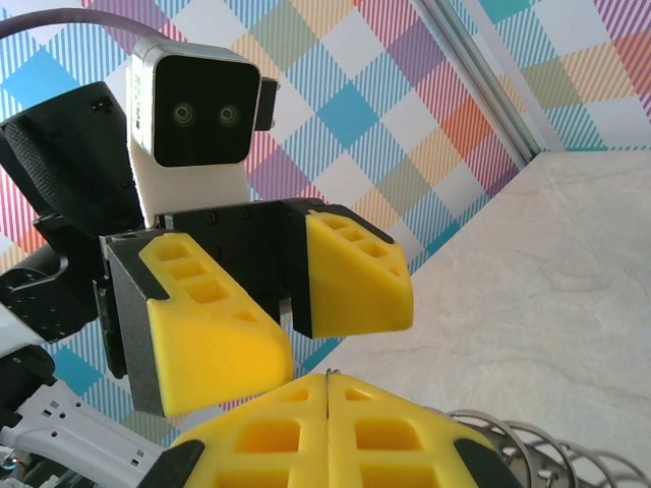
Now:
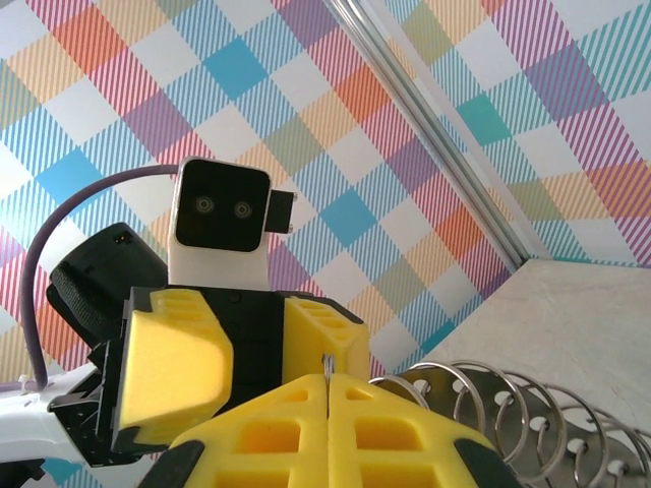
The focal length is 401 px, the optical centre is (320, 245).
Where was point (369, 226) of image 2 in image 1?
[371, 124]
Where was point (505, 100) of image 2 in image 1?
out of view
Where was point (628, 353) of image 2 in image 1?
[643, 235]
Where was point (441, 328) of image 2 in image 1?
[447, 229]
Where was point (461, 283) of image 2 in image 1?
[467, 182]
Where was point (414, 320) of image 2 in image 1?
[419, 222]
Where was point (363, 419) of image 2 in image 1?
on the gripper
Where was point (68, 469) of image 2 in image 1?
[91, 377]
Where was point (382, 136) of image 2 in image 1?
[383, 20]
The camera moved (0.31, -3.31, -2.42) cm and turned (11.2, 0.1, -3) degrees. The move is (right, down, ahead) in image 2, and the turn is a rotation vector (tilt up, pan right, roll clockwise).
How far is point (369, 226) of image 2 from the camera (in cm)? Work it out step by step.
In image 1: (371, 124)
Lens distortion: small
Corrected for the turn = (371, 124) rotated by (-11.2, -0.1, 3) degrees = (372, 208)
Shift in y = 208 − 226 = -18 px
Pixels from centre = 208 − 245 = -37 px
Depth = (focal length × move down − pixels from centre × move ahead) / shift = (401 × (-3.31) − (-37) × (-2.42)) / (-18) = (-1327.31 − 89.54) / (-18) = -1416.85 / (-18) = 78.7 cm
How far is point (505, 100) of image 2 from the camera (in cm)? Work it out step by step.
In image 1: out of view, so can't triangulate
Depth ≈ 62.5 cm
